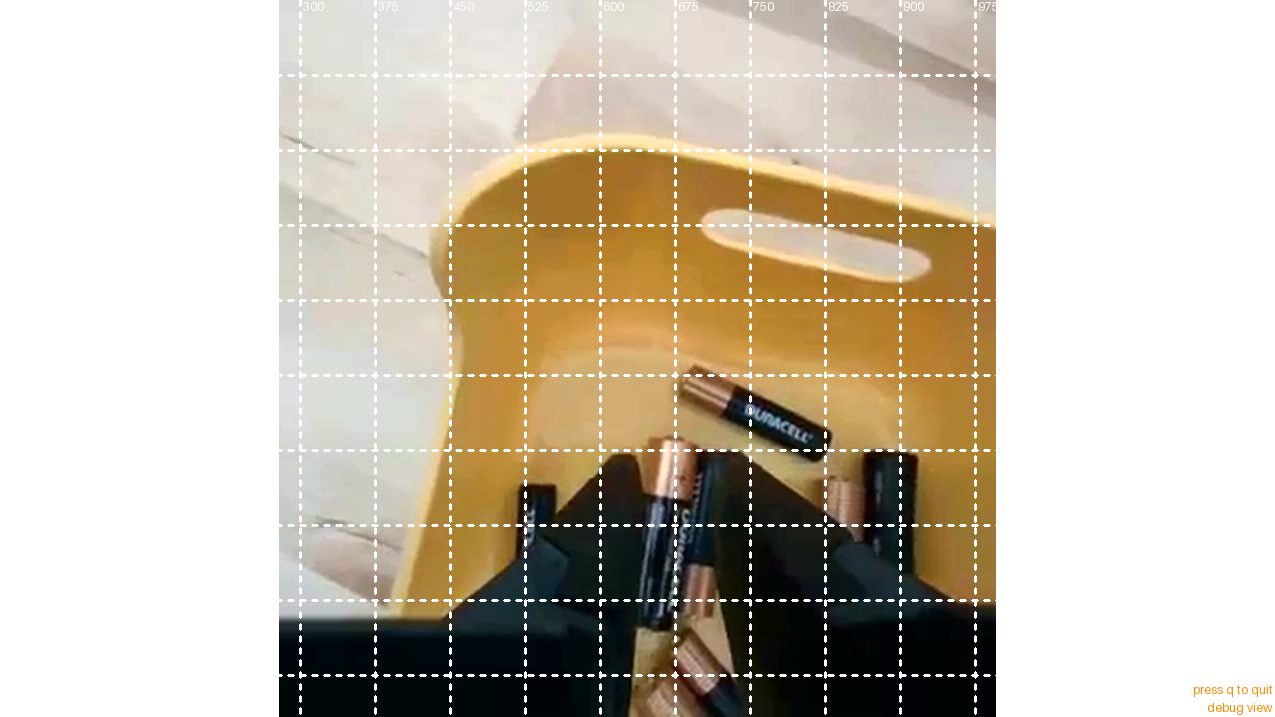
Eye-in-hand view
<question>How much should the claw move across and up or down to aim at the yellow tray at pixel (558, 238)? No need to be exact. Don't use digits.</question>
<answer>Left two centimetres / up three centimetres.</answer>
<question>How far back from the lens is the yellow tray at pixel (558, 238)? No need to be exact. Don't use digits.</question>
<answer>Fourteen centimetres.</answer>
